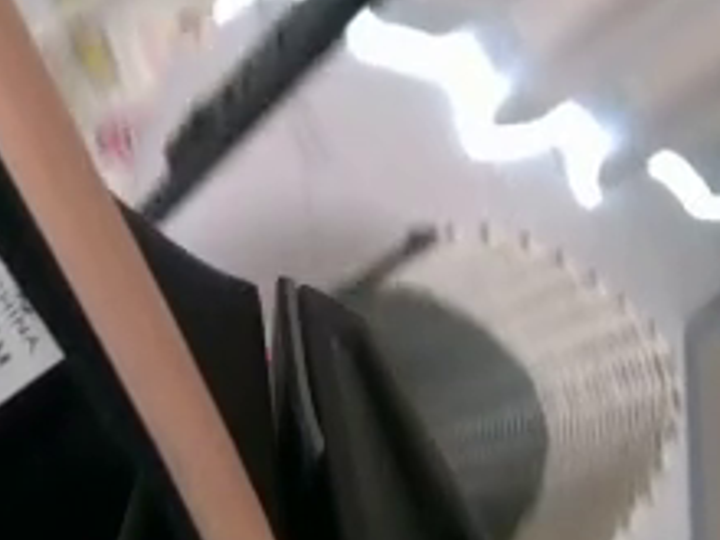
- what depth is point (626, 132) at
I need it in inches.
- 64.1 in.
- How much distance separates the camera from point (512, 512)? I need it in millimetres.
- 1055 mm.
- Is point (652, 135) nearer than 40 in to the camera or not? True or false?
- False.
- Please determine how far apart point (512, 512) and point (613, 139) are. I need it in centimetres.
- 76.3 cm.
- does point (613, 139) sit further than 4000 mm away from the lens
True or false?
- False.
